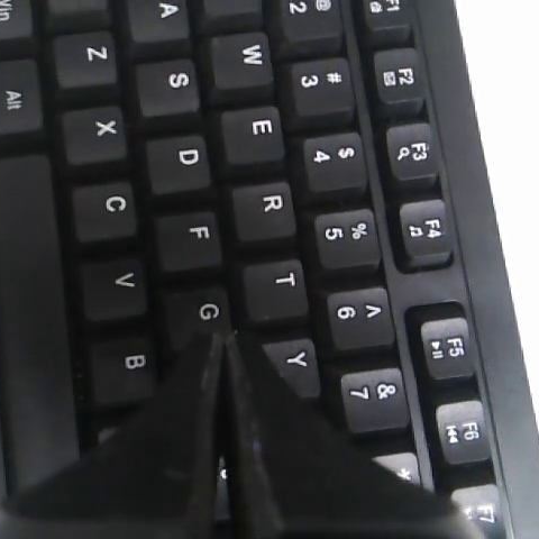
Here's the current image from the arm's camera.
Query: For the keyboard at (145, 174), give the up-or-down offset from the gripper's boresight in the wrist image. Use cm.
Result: 4.3 centimetres up.
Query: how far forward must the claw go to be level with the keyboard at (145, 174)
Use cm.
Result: 3.1 centimetres.
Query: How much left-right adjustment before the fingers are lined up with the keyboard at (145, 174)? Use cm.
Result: 1.8 centimetres left.
